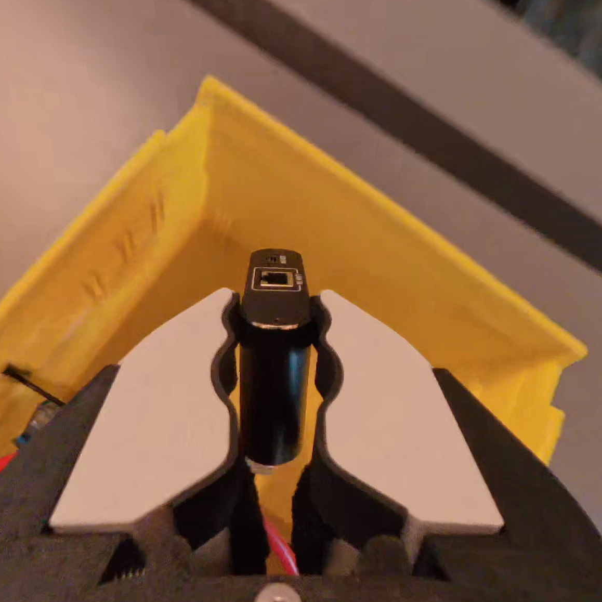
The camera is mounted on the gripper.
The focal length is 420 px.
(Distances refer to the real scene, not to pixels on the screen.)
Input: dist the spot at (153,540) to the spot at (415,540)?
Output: I get 0.039 meters.
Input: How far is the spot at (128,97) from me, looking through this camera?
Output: Roughly 0.280 meters from the viewpoint.
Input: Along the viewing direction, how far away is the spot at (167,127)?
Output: Looks like 0.283 meters.
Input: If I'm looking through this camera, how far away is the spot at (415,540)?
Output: About 0.062 meters.
